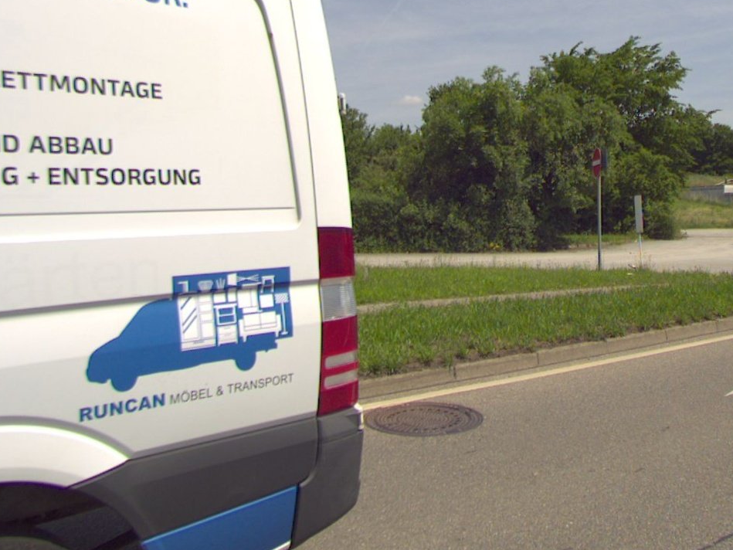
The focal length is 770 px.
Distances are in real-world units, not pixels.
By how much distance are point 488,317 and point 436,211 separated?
16166 mm

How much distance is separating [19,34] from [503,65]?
83.8 ft

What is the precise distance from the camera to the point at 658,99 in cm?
3531

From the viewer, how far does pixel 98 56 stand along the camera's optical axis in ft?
7.00

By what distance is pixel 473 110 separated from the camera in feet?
77.6

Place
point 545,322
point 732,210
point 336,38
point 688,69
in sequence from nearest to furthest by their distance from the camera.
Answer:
point 336,38
point 545,322
point 688,69
point 732,210

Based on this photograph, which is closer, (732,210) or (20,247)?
(20,247)

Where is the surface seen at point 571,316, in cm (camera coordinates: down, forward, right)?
(43, 817, 223)

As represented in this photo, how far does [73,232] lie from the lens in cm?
209

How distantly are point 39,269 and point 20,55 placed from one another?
1.74 feet

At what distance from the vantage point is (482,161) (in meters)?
24.1

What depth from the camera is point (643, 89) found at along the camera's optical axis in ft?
125

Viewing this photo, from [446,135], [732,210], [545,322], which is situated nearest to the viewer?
[545,322]

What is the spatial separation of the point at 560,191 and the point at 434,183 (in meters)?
4.34

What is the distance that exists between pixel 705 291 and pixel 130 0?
9.10 metres

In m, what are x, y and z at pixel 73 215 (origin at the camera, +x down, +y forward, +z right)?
(-0.15, 2.09, -0.75)

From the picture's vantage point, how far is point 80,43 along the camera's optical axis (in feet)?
6.93

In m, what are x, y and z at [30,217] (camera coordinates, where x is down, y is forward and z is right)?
(-0.15, 2.03, -0.84)

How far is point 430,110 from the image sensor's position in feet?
86.0

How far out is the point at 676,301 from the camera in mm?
9046

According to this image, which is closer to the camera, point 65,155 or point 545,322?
point 65,155

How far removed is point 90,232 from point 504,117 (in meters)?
23.8

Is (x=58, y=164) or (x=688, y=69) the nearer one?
(x=58, y=164)
